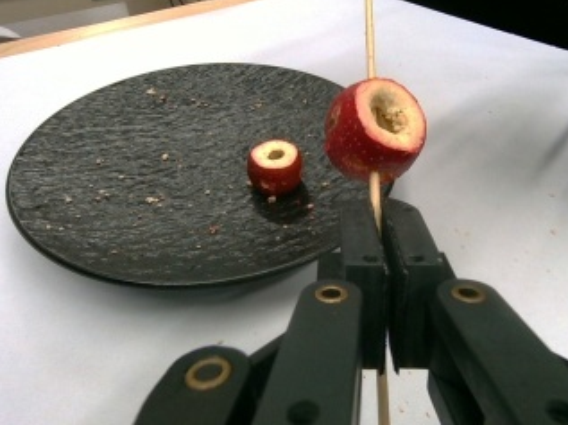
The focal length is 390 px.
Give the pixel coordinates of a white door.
not visible
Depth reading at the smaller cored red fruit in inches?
around 8.1in
